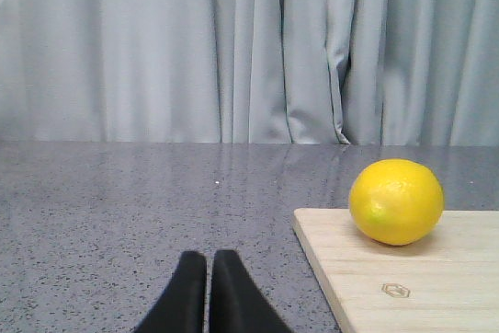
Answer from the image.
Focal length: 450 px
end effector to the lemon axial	7.8 inches
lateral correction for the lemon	Right: 5.4 inches
